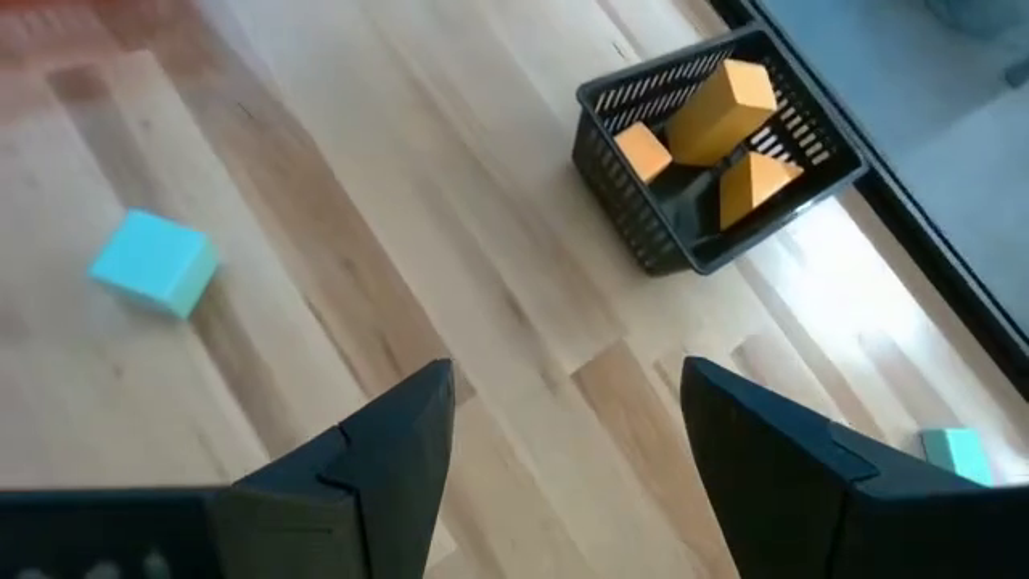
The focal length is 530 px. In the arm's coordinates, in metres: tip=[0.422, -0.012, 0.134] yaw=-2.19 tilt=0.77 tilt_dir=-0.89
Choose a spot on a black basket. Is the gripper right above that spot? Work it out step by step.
Black basket: at (663, 225)
Spot straight below the gripper: (467, 444)
Offset right in the image ≈ 0.086 m
Offset up in the image ≈ 0.103 m
Image right, in the arm's axes = (cos(yaw), sin(yaw)) = (cos(-2.19), sin(-2.19)) = (-0.580, -0.814)
Image up, in the arm's axes = (-sin(yaw), cos(yaw)) = (0.814, -0.580)
Move = offset right × image right + offset up × image up = 0.086 × (-0.580, -0.814) + 0.103 × (0.814, -0.580) = (0.034, -0.130) m
Target = tip + move = (0.422, -0.012) + (0.034, -0.130) = (0.456, -0.142) m
Distance to move = √(0.034² + (-0.130)²) = 0.134 m
Lined up (within 0.02 m)? 0.134 ≥ 0.02, so no
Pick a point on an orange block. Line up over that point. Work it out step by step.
Orange block: at (645, 151)
Spot straight below the gripper: (467, 444)
Offset right in the image ≈ 0.085 m
Offset up in the image ≈ 0.154 m
Image right, in the arm's axes = (cos(yaw), sin(yaw)) = (cos(-2.19), sin(-2.19)) = (-0.580, -0.814)
Image up, in the arm's axes = (-sin(yaw), cos(yaw)) = (0.814, -0.580)
Move = offset right × image right + offset up × image up = 0.085 × (-0.580, -0.814) + 0.154 × (0.814, -0.580) = (0.076, -0.159) m
Target = tip + move = (0.422, -0.012) + (0.076, -0.159) = (0.498, -0.171) m
Distance to move = √(0.076² + (-0.159)²) = 0.176 m
Already lined up (within 0.02 m)? 0.176 ≥ 0.02, so no
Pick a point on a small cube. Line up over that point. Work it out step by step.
Small cube: at (155, 262)
Spot straight below the gripper: (467, 444)
Offset right in the image ≈ -0.130 m
Offset up in the image ≈ 0.060 m
Image right, in the arm's axes = (cos(yaw), sin(yaw)) = (cos(-2.19), sin(-2.19)) = (-0.580, -0.814)
Image up, in the arm's axes = (-sin(yaw), cos(yaw)) = (0.814, -0.580)
Move = offset right × image right + offset up × image up = -0.130 × (-0.580, -0.814) + 0.060 × (0.814, -0.580) = (0.124, 0.071) m
Target = tip + move = (0.422, -0.012) + (0.124, 0.071) = (0.546, 0.059) m
Distance to move = √(0.124² + 0.071²) = 0.143 m
Already lined up (within 0.02 m)? 0.143 ≥ 0.02, so no
